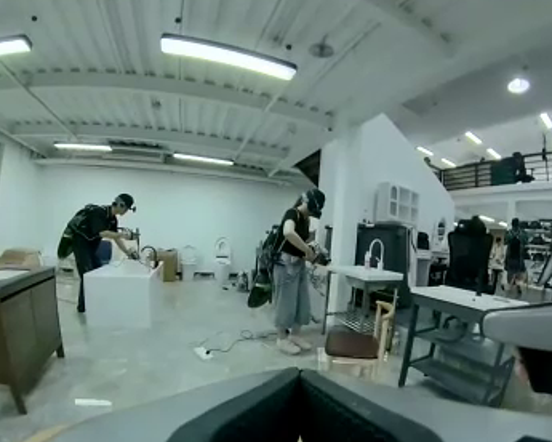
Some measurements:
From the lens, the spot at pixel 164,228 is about 524.1 cm away.
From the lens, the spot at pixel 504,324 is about 15.9 cm away.
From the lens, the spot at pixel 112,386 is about 125.8 cm away.
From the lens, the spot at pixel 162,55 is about 229.3 cm away.
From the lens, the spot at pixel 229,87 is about 292.9 cm away.
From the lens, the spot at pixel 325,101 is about 308.8 cm away.
